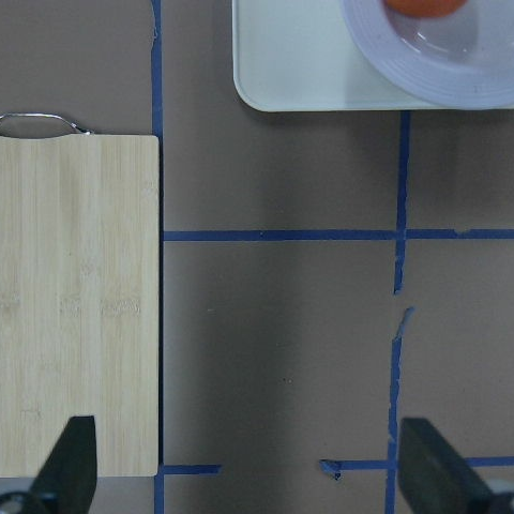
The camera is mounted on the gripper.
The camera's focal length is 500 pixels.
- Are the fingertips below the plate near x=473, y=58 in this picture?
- Yes.
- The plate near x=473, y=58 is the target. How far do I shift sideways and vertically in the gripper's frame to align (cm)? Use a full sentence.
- Aligning the claw with the plate near x=473, y=58 in the end effector's frame takes 23.2 centimeters right and 20.6 centimeters up.
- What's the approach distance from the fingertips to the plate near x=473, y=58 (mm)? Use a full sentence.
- The along-axis distance from the fingertips to the plate near x=473, y=58 works out to 317 millimeters.
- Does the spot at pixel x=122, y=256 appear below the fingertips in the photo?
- No.
